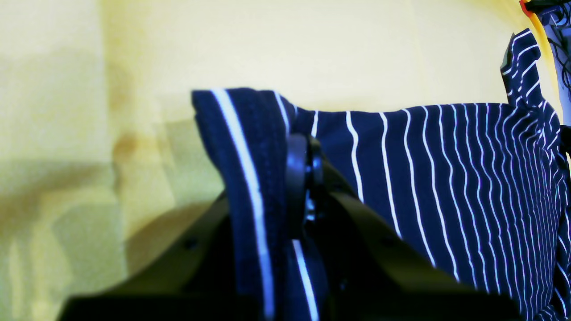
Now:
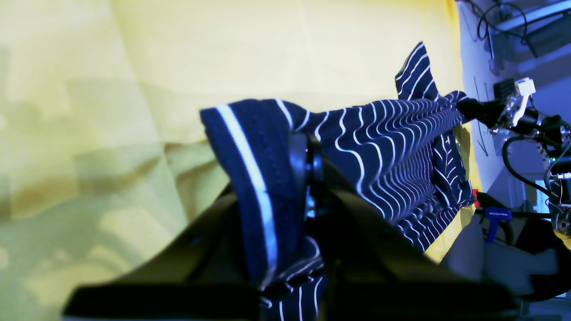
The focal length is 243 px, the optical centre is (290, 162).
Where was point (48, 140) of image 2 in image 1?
out of view
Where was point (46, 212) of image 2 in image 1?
out of view
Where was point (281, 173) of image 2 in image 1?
moved
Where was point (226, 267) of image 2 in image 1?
on the gripper
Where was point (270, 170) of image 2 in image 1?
moved
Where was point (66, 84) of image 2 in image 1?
out of view
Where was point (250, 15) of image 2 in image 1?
out of view
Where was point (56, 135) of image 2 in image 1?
out of view
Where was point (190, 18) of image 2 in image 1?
out of view
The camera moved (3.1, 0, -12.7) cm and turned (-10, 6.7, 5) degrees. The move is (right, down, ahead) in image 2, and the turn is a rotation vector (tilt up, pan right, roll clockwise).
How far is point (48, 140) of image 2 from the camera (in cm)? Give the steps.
Same point in image 1: out of view, so can't triangulate
Estimated depth ≈ 15.2 cm
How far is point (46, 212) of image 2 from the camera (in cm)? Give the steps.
Same point in image 1: out of view, so can't triangulate
Estimated depth ≈ 15.2 cm
